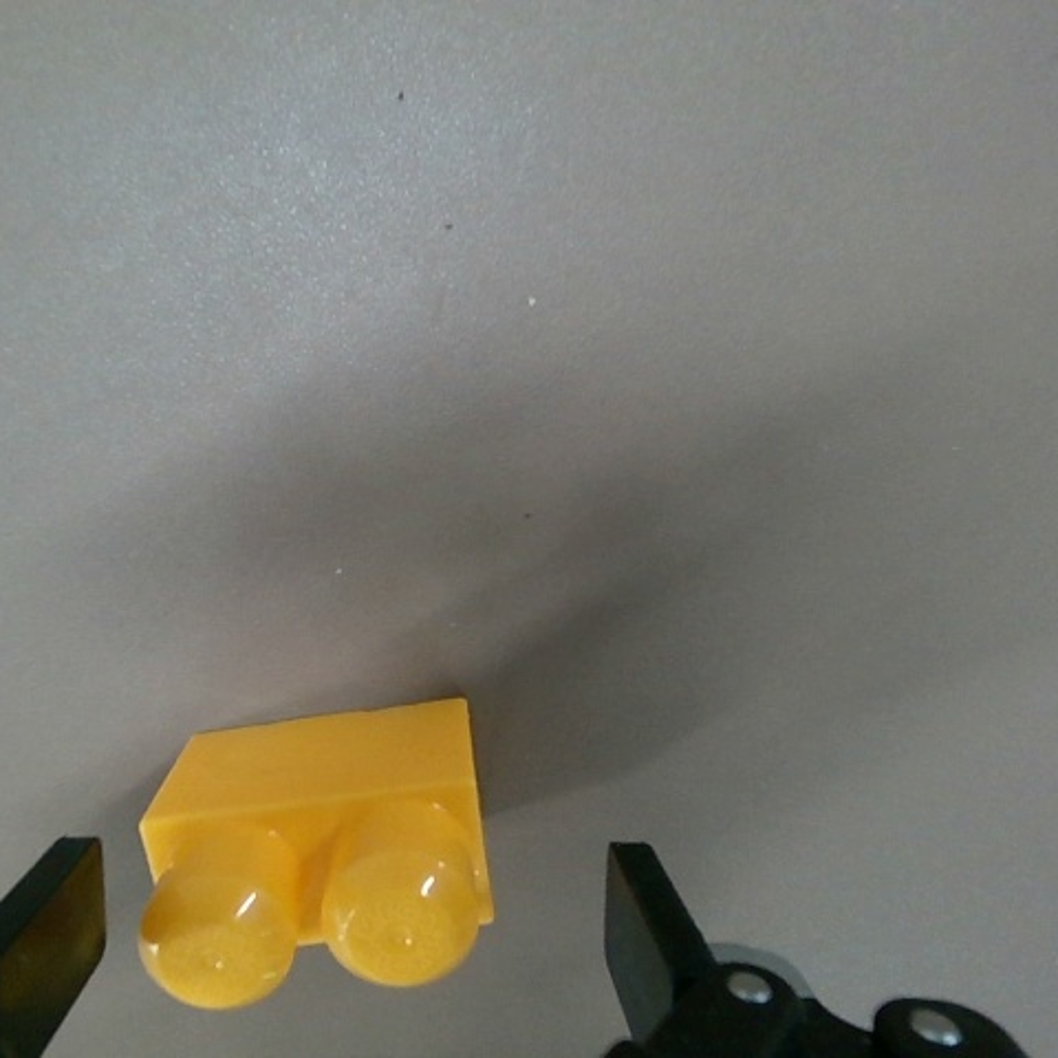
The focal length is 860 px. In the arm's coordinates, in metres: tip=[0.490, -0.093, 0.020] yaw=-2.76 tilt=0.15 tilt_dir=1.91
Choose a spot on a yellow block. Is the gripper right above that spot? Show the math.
Yellow block: at (320, 827)
Where the gripper would land: (358, 861)
Offset right in the image ~ -0.006 m
Offset up in the image ~ 0.013 m
Image right, in the arm's axes = (cos(yaw), sin(yaw)) = (cos(-2.76), sin(-2.76)) = (-0.928, -0.372)
Image up, in the arm's axes = (-sin(yaw), cos(yaw)) = (0.372, -0.928)
Move = offset right * image right + offset up * image up = -0.006 * (-0.928, -0.372) + 0.013 * (0.372, -0.928) = (0.010, -0.010) m
New position = tip + move = (0.490, -0.093) + (0.010, -0.010) = (0.500, -0.103) m
Distance to move = sqrt(0.010**2 + (-0.010)**2) = 0.014 m
Lined up (within 0.02 m)? 0.014 < 0.02, so yes
